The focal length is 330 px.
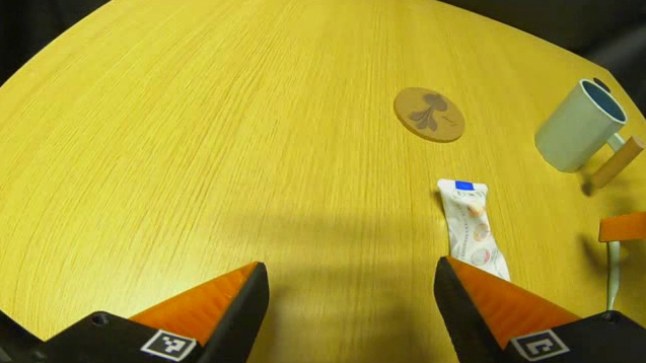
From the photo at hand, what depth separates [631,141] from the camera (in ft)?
0.689

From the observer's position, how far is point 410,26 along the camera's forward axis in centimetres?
42.5

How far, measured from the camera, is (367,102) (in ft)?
1.020

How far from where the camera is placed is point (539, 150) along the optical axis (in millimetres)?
319

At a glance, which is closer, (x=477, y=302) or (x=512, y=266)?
(x=477, y=302)

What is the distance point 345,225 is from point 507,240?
0.146m

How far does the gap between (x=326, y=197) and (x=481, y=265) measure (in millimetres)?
132

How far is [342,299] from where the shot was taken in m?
0.204

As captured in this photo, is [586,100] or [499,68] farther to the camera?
[499,68]

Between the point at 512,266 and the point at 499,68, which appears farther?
the point at 499,68

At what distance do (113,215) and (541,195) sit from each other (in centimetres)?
38.4

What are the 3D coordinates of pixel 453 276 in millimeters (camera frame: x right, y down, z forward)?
(57, 50, 132)

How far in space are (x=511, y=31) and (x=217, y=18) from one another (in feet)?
1.835

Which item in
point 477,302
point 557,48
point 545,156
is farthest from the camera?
point 557,48

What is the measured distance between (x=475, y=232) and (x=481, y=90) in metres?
0.242

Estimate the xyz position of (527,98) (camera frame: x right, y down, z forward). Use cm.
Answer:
(28.7, -12.3, 37.5)

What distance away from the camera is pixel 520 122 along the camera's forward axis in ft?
1.121

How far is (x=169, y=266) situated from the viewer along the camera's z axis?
191mm

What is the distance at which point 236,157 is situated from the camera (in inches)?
9.80

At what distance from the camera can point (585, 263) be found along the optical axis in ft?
0.791

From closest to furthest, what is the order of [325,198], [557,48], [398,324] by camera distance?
[398,324] < [325,198] < [557,48]

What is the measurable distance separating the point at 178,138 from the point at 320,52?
200mm

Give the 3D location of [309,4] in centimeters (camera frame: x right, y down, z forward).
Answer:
(-2.5, -29.1, 40.9)
